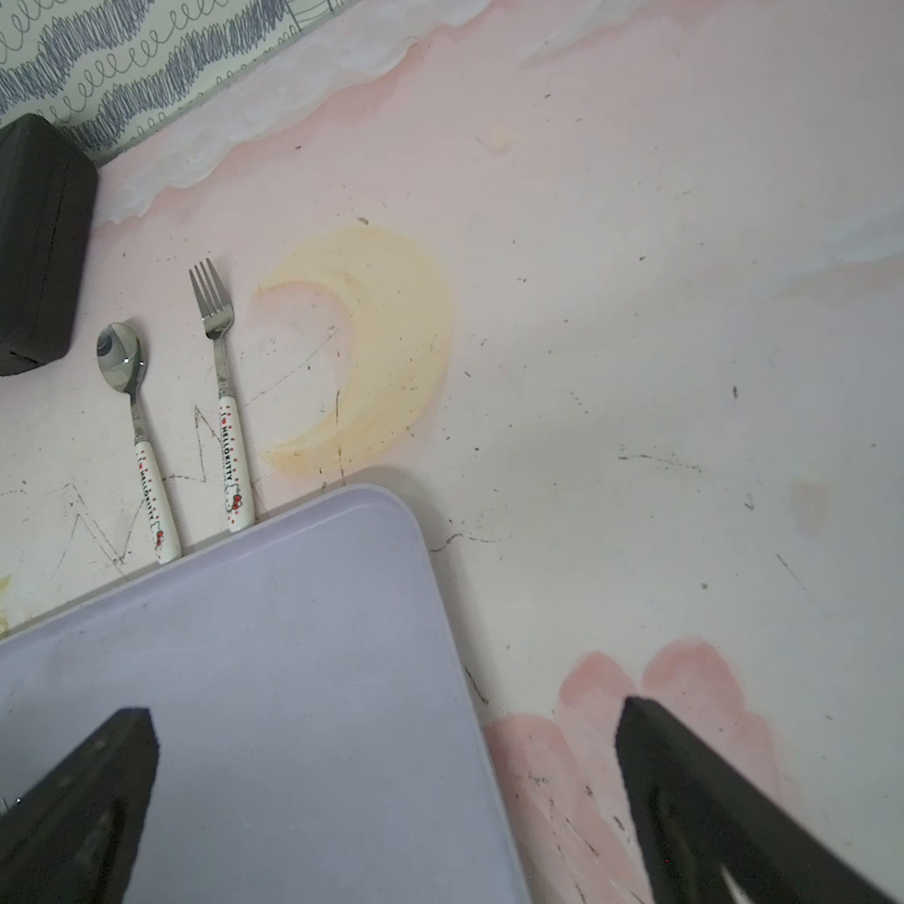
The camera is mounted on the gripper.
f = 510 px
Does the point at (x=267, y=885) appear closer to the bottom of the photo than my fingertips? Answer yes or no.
yes
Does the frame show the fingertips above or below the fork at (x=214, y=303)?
below
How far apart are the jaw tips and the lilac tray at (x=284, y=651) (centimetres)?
17.6 centimetres
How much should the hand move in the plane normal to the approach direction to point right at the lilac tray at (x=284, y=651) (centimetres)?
5.0 centimetres to the left; 11.5 centimetres down
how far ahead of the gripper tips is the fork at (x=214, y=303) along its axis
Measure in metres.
0.294 metres
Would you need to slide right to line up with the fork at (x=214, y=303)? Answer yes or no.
no
